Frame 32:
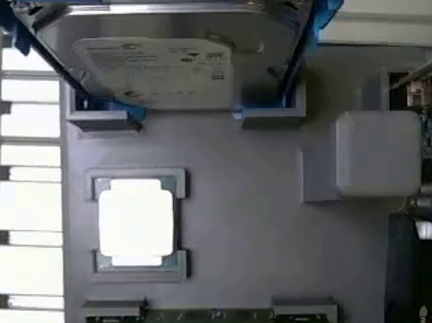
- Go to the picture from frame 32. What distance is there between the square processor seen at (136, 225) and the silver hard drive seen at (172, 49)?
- The estimated distance from the silver hard drive seen at (172, 49) to the square processor seen at (136, 225) is 122 millimeters.
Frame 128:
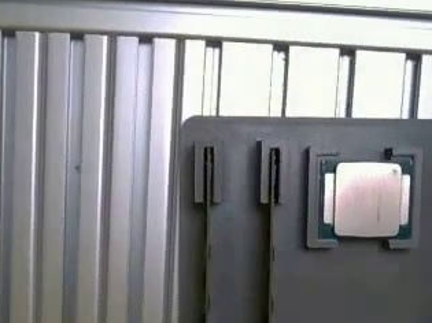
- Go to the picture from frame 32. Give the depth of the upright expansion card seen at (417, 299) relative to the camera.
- Along the camera's viewing axis, the upright expansion card seen at (417, 299) is 242 millimeters out.
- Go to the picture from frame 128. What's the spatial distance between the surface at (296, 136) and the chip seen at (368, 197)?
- The straight-line distance between the surface at (296, 136) and the chip seen at (368, 197) is 54 millimeters.
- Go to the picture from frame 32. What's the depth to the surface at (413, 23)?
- The camera is separated from the surface at (413, 23) by 336 millimeters.
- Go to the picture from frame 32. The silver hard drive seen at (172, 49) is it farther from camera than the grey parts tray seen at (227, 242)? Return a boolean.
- false
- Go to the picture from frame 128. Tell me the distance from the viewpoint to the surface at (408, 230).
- The distance from the camera to the surface at (408, 230) comes out to 308 millimeters.
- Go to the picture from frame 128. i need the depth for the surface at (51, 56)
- From the lens, the surface at (51, 56) is about 326 millimeters away.
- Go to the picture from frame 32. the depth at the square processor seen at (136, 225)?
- The range from the camera to the square processor seen at (136, 225) is 306 millimeters.
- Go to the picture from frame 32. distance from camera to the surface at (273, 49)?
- By my estimate, the surface at (273, 49) is 221 millimeters from the camera.
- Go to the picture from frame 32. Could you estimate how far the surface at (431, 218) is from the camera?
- The surface at (431, 218) sits 249 millimeters from the camera.
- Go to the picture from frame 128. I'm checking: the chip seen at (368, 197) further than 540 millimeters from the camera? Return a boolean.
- false
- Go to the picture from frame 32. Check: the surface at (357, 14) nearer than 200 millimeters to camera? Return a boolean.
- false
